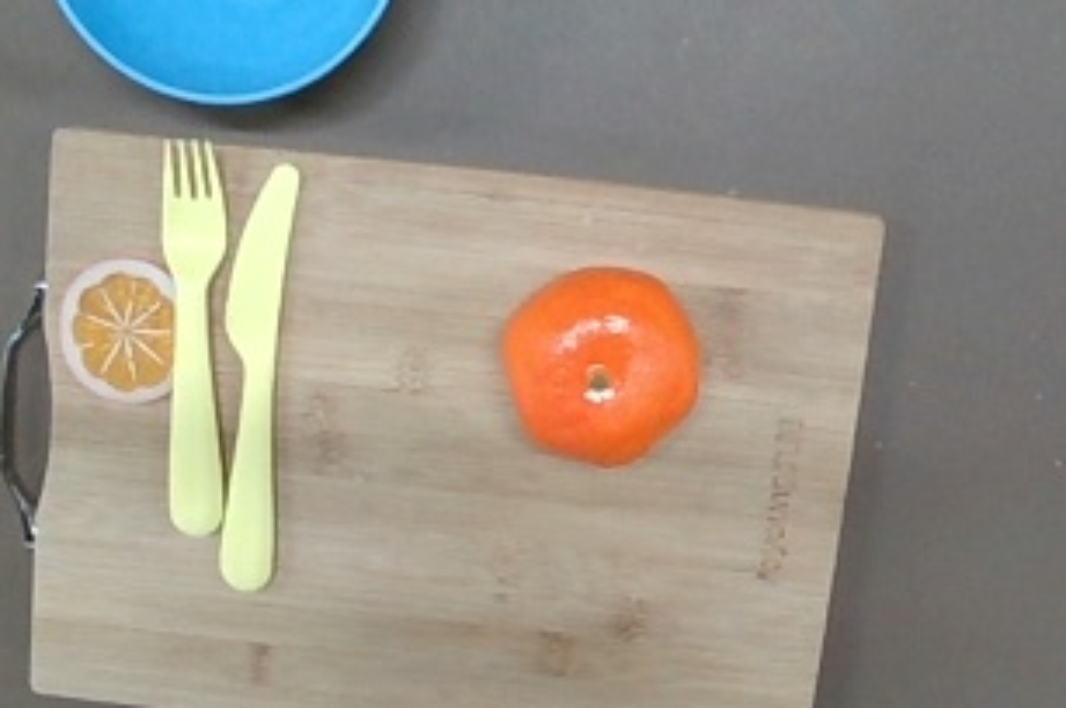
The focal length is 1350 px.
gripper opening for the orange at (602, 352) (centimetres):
6.9
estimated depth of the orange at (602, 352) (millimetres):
478
